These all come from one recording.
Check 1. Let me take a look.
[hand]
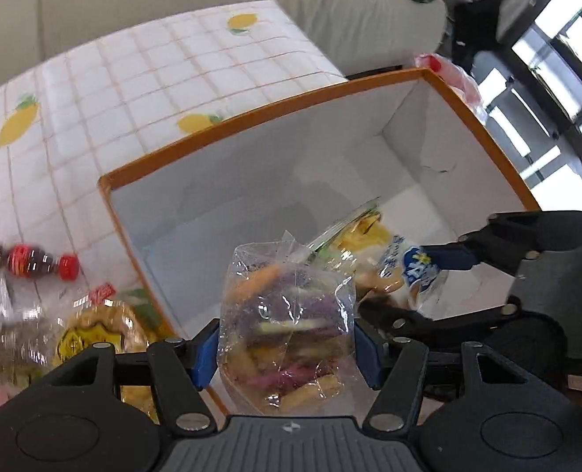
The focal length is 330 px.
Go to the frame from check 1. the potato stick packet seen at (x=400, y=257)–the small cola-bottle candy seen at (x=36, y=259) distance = 0.28 m
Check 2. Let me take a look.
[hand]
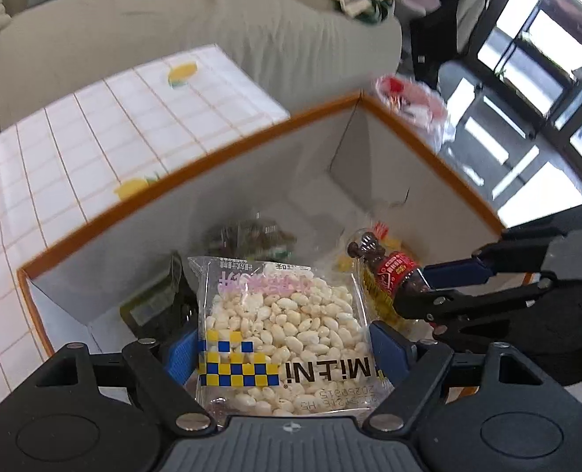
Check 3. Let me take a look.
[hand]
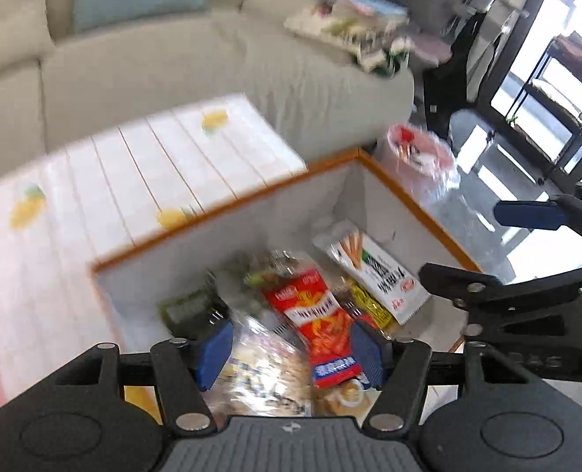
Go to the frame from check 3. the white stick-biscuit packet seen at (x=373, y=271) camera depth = 0.35 m
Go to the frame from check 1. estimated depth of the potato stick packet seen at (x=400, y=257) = 0.21 m
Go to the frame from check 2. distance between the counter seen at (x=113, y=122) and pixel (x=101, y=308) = 0.24 m
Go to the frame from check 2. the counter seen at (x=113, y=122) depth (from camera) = 0.35 m
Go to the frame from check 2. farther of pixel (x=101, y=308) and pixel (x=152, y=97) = Pixel (x=152, y=97)
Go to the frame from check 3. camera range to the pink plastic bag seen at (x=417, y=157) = 0.93 m
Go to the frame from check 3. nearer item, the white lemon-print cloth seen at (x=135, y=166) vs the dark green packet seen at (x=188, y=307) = The dark green packet
